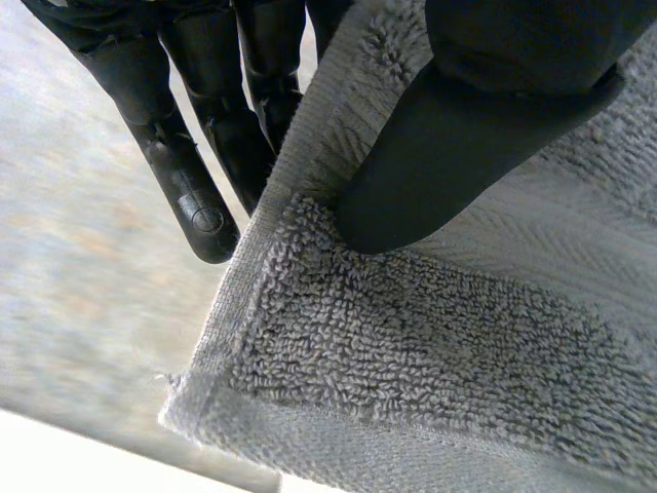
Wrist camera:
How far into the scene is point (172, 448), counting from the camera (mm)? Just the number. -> 633
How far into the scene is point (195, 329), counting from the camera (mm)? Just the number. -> 642
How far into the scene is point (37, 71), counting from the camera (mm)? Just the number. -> 582
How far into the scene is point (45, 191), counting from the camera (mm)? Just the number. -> 585
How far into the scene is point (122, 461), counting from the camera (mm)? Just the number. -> 589
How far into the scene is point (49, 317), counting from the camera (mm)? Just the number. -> 586
